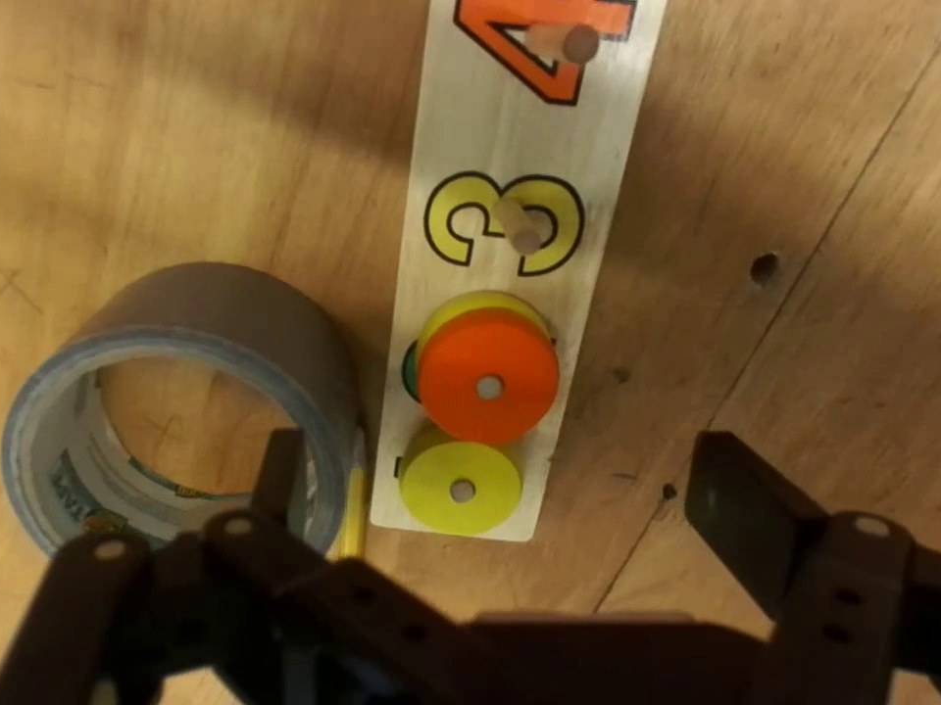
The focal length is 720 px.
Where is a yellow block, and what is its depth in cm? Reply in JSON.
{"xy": [460, 478], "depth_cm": 21.1}
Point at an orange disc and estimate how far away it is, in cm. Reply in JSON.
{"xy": [490, 358], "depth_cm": 18.3}
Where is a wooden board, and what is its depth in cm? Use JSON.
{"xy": [524, 128], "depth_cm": 18.8}
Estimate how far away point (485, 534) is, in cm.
23.4
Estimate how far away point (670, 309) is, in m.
0.207
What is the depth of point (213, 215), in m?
0.203
